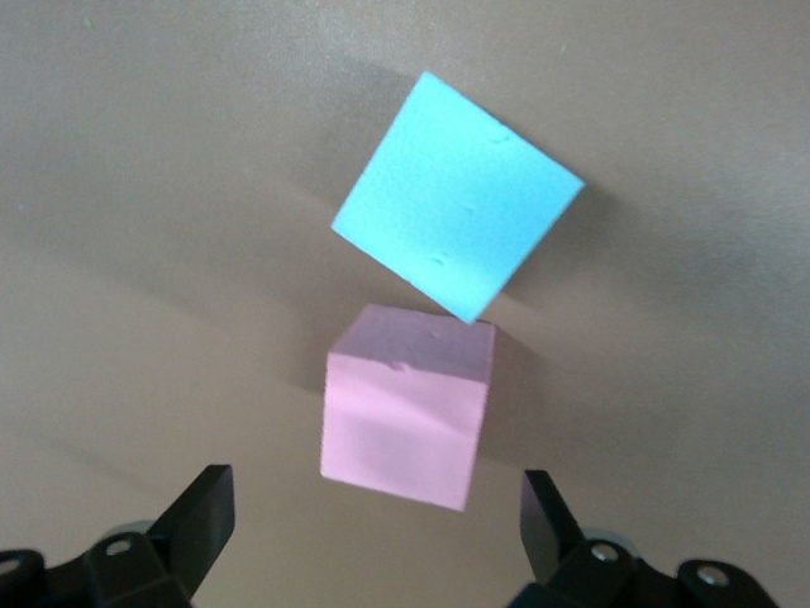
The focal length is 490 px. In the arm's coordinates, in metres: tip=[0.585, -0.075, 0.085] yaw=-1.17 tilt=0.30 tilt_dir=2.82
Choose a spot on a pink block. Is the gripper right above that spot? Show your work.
Pink block: at (409, 373)
Spot straight below the gripper: (399, 440)
Error right in the picture ≈ 0.005 m
Error up in the picture ≈ 0.030 m
Picture right, in the arm's axes = (cos(yaw), sin(yaw)) = (cos(-1.17), sin(-1.17)) = (0.390, -0.921)
Picture up, in the arm's axes = (-sin(yaw), cos(yaw)) = (0.921, 0.390)
Move = error right × picture right + error up × picture up = 0.005 × (0.390, -0.921) + 0.030 × (0.921, 0.390) = (0.030, 0.007) m
Goal = tip + move = (0.585, -0.075) + (0.030, 0.007) = (0.615, -0.068) m
Distance to move = √(0.030² + 0.007²) = 0.031 m
Lined up (within 0.02 m)? 0.031 ≥ 0.02, so no
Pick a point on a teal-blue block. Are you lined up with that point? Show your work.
Teal-blue block: at (453, 199)
Spot straight below the gripper: (399, 440)
Error right in the picture ≈ 0.023 m
Error up in the picture ≈ 0.095 m
Picture right, in the arm's axes = (cos(yaw), sin(yaw)) = (cos(-1.17), sin(-1.17)) = (0.390, -0.921)
Picture up, in the arm's axes = (-sin(yaw), cos(yaw)) = (0.921, 0.390)
Move = error right × picture right + error up × picture up = 0.023 × (0.390, -0.921) + 0.095 × (0.921, 0.390) = (0.096, 0.016) m
Goal = tip + move = (0.585, -0.075) + (0.096, 0.016) = (0.681, -0.059) m
Distance to move = √(0.096² + 0.016²) = 0.097 m
Lined up (within 0.02 m)? 0.097 ≥ 0.02, so no
